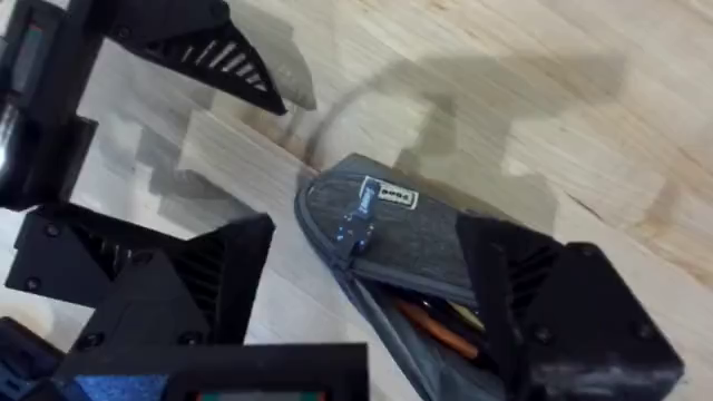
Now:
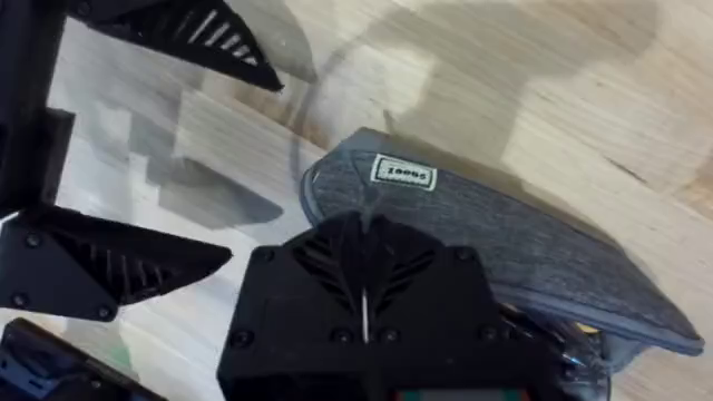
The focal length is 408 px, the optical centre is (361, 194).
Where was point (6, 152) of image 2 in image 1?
[42, 150]
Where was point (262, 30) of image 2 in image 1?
[271, 62]
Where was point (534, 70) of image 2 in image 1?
[507, 114]
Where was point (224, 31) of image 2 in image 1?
[240, 61]
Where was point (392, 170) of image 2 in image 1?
[379, 191]
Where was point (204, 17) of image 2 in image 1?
[224, 47]
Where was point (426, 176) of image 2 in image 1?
[408, 197]
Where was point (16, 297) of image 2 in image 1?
[29, 282]
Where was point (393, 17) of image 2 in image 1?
[391, 62]
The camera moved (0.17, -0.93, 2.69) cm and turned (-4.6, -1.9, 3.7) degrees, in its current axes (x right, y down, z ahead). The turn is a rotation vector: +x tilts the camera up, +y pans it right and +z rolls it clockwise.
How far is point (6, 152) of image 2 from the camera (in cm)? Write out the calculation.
Match in image 1: (42, 150)
Lens distortion: small
With the camera's turn undone = (42, 150) rotated by (4.6, 1.9, -3.7) degrees = (57, 138)
Parallax in x = 57 - 6 = 51 px
Pixels from centre = 57 - 361 = -304 px
Depth = (focal length * move right - pixels from centre * move ahead) / parallax = (408 * 0.17 - (-304) * 2.69) / 51 = (69.36 - (-817.76)) / 51 = 887.12 / 51 = 17.4 cm
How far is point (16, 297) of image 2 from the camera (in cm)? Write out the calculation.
Match in image 1: (29, 282)
Lens distortion: small
With the camera's turn undone = (29, 282) rotated by (4.6, 1.9, -3.7) degrees = (61, 266)
Parallax in x = 61 - 16 = 45 px
Pixels from centre = 61 - 361 = -300 px
Depth = (focal length * move right - pixels from centre * move ahead) / parallax = (408 * 0.17 - (-300) * 2.69) / 45 = (69.36 - (-807)) / 45 = 876.36 / 45 = 19.5 cm
